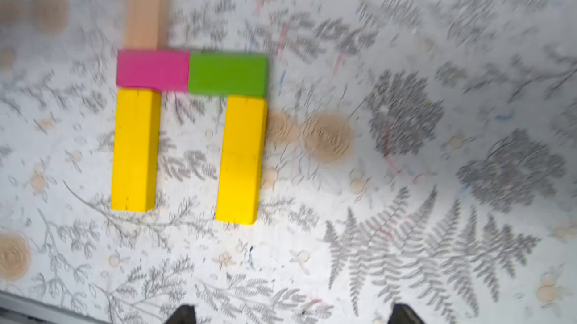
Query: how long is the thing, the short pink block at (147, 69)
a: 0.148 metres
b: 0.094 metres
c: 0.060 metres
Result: c
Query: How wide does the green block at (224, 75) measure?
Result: 0.031 metres
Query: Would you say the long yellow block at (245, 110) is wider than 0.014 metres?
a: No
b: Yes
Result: b
